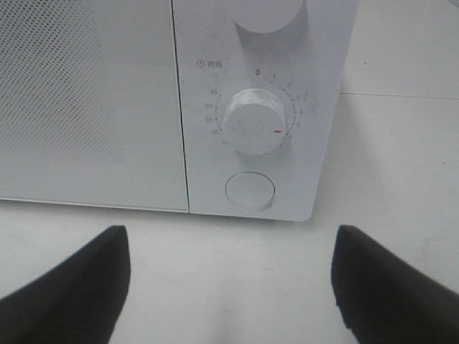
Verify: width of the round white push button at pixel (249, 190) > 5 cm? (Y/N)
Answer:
N
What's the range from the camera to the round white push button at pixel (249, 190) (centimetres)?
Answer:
25.9 cm
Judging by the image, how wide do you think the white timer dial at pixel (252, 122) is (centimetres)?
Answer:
3.6 cm
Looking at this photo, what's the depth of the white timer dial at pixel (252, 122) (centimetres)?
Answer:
20.4 cm
